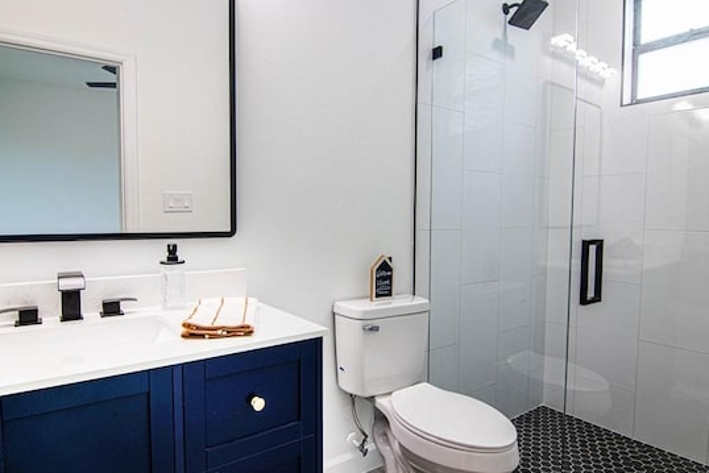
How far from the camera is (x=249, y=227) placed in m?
1.62

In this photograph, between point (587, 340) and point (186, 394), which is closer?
point (186, 394)

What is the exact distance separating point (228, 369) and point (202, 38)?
3.62 ft

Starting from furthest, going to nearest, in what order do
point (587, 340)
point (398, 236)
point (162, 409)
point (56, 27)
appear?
point (587, 340)
point (398, 236)
point (56, 27)
point (162, 409)

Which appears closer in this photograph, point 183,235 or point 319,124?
point 183,235

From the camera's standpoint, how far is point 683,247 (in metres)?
2.12

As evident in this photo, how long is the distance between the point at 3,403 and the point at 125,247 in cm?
66

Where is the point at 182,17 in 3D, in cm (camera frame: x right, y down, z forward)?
(-57, -72, 144)

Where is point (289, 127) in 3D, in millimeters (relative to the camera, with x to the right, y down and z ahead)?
(-254, -425, 1703)

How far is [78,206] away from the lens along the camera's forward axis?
4.20 feet

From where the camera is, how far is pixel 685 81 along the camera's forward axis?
6.95ft

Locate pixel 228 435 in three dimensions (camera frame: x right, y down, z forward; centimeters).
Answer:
(-29, 46, 101)

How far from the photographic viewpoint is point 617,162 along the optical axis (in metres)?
2.36

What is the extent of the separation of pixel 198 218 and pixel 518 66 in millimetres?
1809

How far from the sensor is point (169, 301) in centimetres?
135

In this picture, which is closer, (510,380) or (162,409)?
(162,409)

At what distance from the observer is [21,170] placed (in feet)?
3.94

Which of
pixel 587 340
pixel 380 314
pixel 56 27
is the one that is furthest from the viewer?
pixel 587 340

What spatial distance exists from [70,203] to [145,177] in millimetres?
223

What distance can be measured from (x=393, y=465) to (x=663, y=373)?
57.4 inches

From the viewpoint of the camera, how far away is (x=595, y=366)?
2.43 meters

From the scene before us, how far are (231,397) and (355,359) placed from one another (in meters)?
0.81

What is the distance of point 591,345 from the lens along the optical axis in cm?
246
